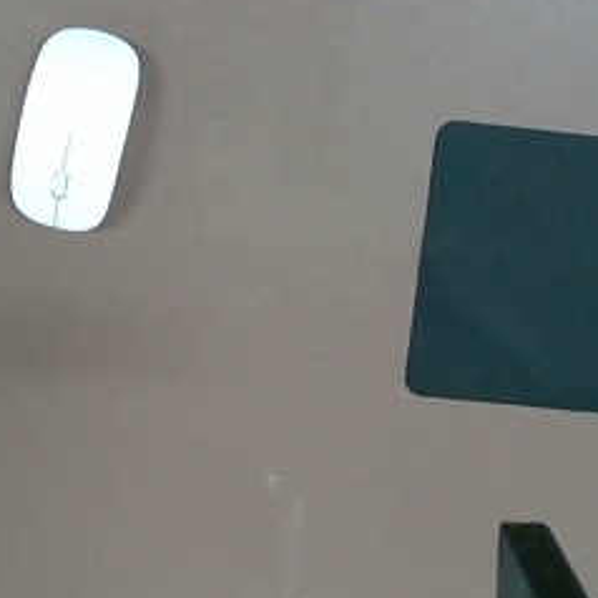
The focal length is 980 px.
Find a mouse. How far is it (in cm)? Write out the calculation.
Location: (81, 91)
Opposite edges: (51, 228), (95, 32)
Span in the image = √((95 - 51)² + (228 - 32)²) = 201 px
Physical span ≈ 11.1 cm
Distance from the camera = focal length × physical span / span in the image = 980 × 11.1 / 201 = 54.1 cm
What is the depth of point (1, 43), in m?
0.543
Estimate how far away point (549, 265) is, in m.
0.563
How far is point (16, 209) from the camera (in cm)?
55.6
